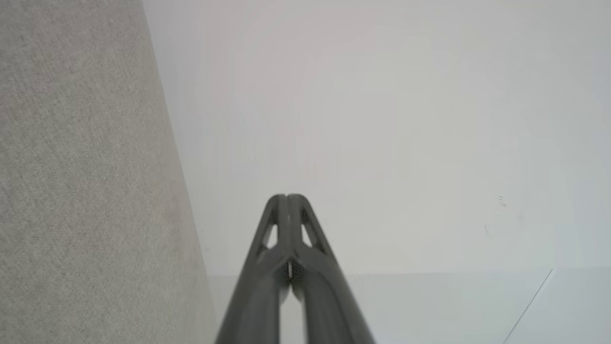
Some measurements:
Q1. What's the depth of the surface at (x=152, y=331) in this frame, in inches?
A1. 12.9in

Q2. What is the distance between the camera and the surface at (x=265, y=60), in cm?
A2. 51.9cm

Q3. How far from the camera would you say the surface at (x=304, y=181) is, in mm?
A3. 652mm

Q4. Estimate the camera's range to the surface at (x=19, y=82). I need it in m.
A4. 0.165m

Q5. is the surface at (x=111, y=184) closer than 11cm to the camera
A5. Nope

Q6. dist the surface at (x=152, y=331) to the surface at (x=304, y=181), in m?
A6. 0.385m

